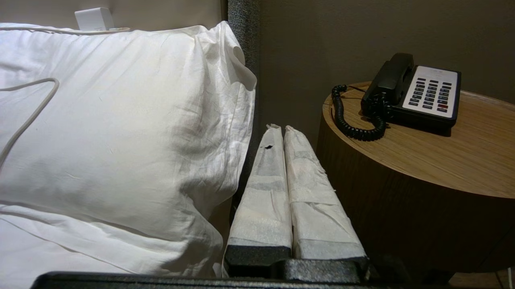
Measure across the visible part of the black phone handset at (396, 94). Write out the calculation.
Physical span: about 23.6 cm
Edge pixels: (333, 104), (459, 85)
Span in pixels = sqrt((459 - 333)^2 + (104 - 85)^2) = 127 px
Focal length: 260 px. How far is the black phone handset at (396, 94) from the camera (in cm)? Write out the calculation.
Depth = focal length * physical span / span in pixels = 260 * 23.6 / 127 = 48.3 cm
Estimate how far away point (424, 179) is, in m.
0.334
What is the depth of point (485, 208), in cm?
32.0
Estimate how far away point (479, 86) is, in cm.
70.9
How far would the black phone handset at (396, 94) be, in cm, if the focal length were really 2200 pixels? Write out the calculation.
Depth = focal length * physical span / span in pixels = 2200 * 23.6 / 127 = 408.8 cm
